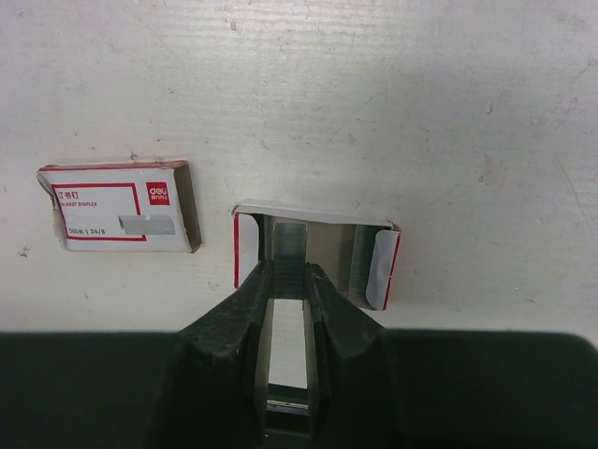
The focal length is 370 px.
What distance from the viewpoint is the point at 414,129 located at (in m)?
0.14

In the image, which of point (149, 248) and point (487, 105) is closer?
point (487, 105)

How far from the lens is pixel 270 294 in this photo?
4.53 inches

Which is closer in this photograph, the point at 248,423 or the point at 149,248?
the point at 248,423

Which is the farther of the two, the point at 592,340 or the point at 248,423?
the point at 592,340

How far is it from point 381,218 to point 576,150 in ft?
0.24

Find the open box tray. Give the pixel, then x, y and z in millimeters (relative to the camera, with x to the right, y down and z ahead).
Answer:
(327, 253), at (12, 12, 161)

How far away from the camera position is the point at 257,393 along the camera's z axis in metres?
0.08

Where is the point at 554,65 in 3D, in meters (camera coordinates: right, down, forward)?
(0.088, -0.055, 0.125)

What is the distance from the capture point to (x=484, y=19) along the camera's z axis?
12.3 cm

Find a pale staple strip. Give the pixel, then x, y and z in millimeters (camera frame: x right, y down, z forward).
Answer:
[289,247], at (-4, 9, 147)

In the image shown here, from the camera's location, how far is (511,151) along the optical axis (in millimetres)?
138

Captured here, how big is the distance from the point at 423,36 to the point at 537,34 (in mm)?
37

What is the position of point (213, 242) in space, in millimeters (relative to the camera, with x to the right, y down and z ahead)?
(-40, 8, 171)

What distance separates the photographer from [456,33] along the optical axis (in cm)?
12.6

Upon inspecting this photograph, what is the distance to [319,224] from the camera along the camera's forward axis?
157mm

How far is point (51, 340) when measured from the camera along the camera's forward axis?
0.03 meters

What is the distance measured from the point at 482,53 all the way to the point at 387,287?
0.310 ft

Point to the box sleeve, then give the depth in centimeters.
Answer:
[119,206], 15.8 centimeters

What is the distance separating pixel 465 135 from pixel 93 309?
0.661ft
